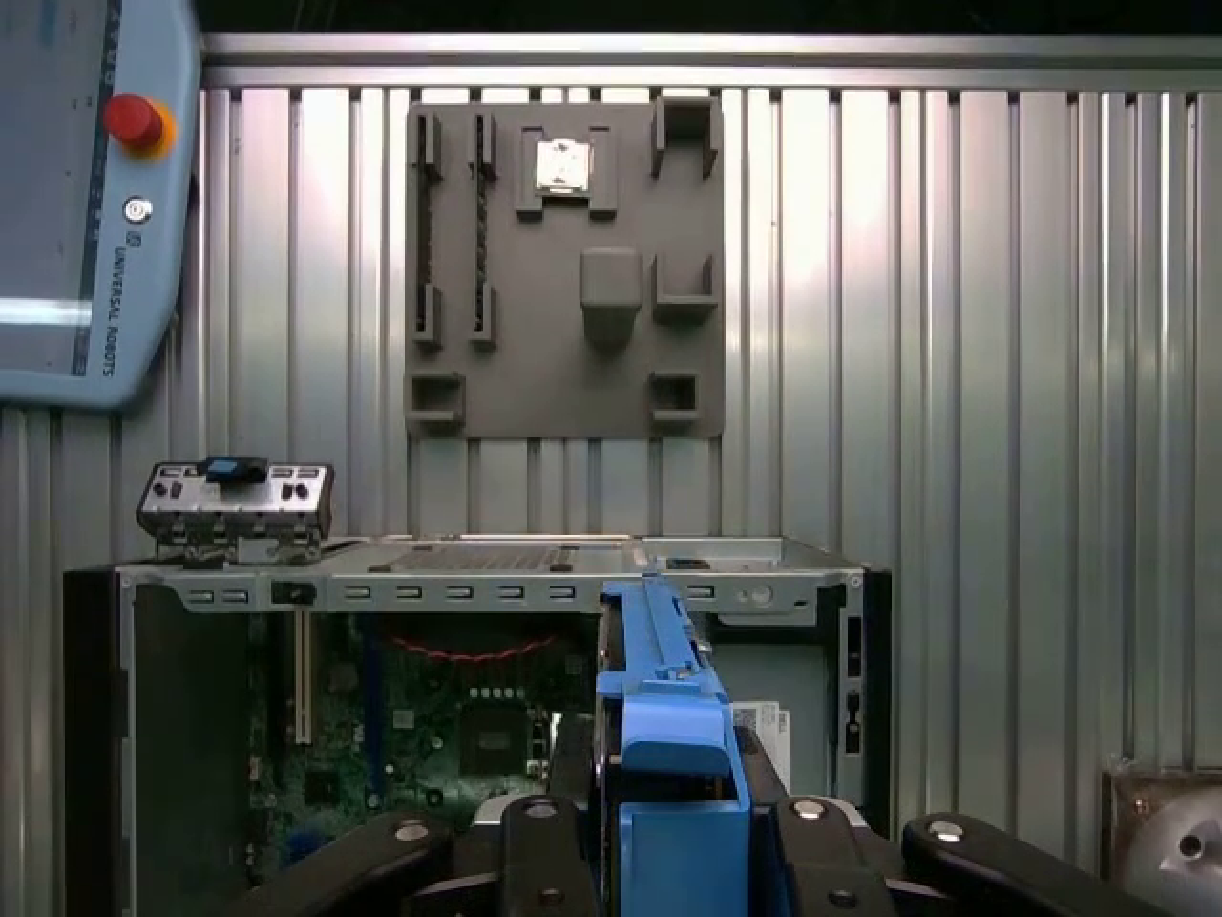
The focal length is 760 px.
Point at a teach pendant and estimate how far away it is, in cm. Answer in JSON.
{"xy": [75, 193], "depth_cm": 46.6}
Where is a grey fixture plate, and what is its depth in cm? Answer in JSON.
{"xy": [564, 266], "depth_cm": 49.1}
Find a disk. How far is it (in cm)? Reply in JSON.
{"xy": [657, 698], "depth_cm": 13.3}
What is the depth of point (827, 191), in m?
0.50
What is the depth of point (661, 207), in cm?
49.3
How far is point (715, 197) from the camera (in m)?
0.50
